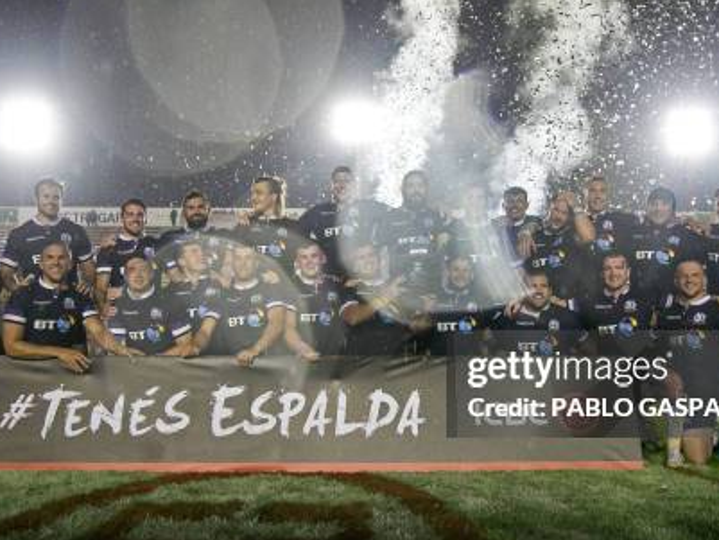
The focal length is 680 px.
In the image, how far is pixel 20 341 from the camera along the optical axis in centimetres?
588

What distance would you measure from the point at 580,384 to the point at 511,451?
31.7 inches

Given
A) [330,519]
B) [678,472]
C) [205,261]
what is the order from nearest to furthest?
[330,519]
[678,472]
[205,261]

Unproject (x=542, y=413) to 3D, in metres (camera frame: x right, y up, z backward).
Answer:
(1.51, -1.19, -5.64)

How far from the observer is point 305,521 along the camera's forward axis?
409 cm

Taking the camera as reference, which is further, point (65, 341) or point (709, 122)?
point (709, 122)

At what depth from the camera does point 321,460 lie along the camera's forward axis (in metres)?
5.46

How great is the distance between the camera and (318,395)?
5586 millimetres

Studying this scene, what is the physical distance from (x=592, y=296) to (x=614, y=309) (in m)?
0.28

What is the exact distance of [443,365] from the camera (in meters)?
5.74

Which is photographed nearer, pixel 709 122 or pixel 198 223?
pixel 198 223

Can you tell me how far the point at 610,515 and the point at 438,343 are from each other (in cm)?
273

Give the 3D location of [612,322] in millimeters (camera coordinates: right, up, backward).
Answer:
(2422, -499, -6527)

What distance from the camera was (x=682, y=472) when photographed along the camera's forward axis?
18.2ft

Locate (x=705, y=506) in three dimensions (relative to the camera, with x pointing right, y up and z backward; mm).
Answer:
(2290, -1567, -4533)

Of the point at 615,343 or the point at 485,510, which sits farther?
the point at 615,343

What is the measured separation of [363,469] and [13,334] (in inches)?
128

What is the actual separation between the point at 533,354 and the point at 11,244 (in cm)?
522

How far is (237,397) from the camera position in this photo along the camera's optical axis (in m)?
5.57

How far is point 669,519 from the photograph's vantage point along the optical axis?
424 cm

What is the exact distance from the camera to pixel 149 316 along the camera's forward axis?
654cm

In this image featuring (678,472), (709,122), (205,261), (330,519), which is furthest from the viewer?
(709,122)

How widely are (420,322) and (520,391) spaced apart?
4.58ft
